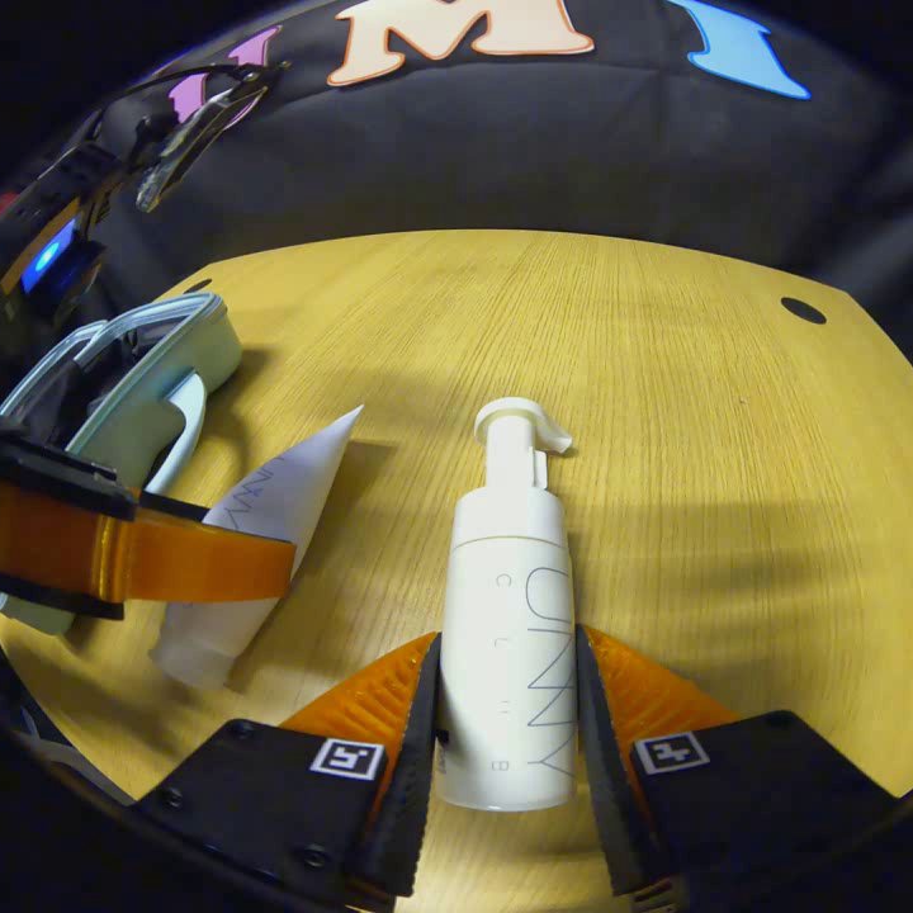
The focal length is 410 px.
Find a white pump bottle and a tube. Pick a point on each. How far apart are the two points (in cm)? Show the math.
White pump bottle: at (507, 634), depth ≈ 11.6 cm
Tube: at (293, 491), depth ≈ 16.3 cm
Difference across the image ≈ 10.6 cm
Depth difference = 16.3 - 11.6 = 4.7 cm
Straight-line distance = sqrt(difference across the image^2 + depth difference^2) = sqrt(10.6^2 + 4.7^2) = 11.6 cm
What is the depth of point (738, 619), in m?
0.149
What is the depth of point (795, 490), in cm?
19.2
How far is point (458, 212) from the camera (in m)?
0.506
